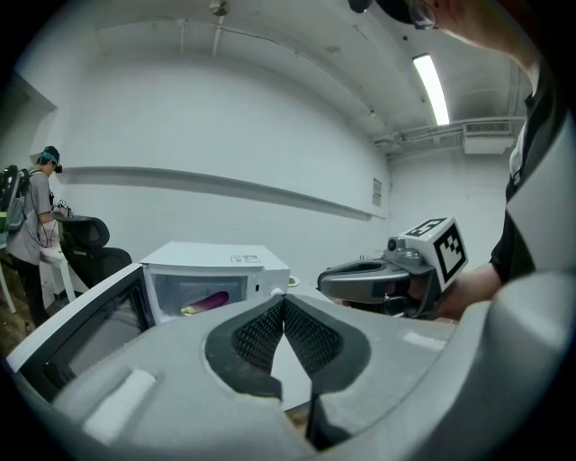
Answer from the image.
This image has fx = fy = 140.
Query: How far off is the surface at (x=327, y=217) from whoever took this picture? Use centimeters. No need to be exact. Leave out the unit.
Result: 202
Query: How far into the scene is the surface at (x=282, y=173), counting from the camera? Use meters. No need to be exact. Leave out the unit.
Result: 1.46
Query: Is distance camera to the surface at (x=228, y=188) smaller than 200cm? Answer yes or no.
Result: yes
